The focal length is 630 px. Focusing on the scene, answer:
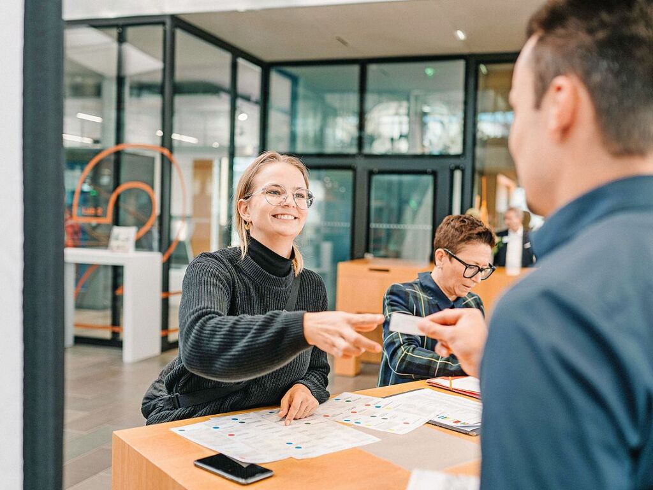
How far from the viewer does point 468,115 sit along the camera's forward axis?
8234mm

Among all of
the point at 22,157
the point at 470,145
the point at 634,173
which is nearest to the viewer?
the point at 634,173

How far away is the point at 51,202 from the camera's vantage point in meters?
1.02

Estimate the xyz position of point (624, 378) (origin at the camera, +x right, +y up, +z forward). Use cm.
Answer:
(30, -14, 64)

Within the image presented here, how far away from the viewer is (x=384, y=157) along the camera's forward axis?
859 cm

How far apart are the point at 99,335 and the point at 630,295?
281 inches

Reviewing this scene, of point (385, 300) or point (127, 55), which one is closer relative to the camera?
point (385, 300)

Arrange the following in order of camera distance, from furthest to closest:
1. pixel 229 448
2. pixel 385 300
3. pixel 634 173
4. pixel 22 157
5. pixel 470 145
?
pixel 470 145 > pixel 385 300 > pixel 229 448 > pixel 22 157 > pixel 634 173

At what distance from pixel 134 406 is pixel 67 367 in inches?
60.3

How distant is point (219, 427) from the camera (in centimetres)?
178

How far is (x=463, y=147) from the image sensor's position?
826cm

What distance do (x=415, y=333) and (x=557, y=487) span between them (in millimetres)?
787

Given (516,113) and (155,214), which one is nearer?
(516,113)

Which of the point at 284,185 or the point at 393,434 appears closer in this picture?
the point at 393,434

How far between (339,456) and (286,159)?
1135 millimetres

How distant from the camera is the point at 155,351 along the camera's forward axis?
6812mm

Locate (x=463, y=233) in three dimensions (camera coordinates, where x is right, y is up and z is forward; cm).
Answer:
(60, 5, 275)

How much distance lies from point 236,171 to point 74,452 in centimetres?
520

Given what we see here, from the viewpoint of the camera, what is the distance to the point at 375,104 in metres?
8.66

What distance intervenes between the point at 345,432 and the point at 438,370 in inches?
32.4

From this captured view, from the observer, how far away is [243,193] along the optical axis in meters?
2.31

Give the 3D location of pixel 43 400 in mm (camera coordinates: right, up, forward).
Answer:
(-460, -253, 1028)

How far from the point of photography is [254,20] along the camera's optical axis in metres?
7.23
